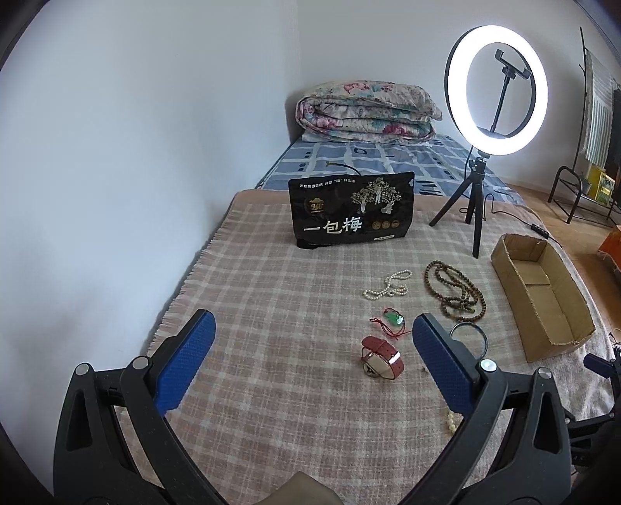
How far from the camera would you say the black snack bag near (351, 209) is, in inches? Approximately 17.5 inches.
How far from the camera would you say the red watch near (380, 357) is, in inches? Approximately 9.7 inches.
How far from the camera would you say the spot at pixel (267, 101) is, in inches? Approximately 31.9 inches.
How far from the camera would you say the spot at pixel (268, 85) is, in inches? Approximately 30.8 inches.
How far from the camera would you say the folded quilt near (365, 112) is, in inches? Approximately 41.0 inches.
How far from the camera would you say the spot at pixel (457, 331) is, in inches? Approximately 11.8 inches.
